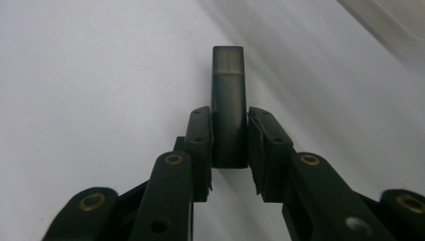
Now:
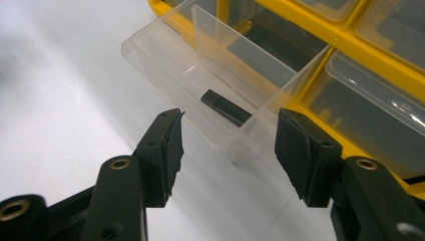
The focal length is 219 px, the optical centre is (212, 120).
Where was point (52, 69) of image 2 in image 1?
out of view
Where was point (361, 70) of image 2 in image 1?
out of view
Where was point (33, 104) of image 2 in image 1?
out of view
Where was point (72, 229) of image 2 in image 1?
on the gripper
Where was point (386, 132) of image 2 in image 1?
out of view
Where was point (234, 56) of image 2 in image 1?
out of view
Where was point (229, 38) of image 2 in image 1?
out of view
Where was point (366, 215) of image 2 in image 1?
on the gripper
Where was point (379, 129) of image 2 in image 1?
out of view
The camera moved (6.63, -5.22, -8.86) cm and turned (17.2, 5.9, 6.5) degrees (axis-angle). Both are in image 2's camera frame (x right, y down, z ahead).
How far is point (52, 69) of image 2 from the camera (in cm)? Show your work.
Same point in image 1: out of view, so can't triangulate
Depth ≈ 28.6 cm
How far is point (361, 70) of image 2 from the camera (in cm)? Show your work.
Same point in image 1: out of view, so can't triangulate
Depth ≈ 15.2 cm
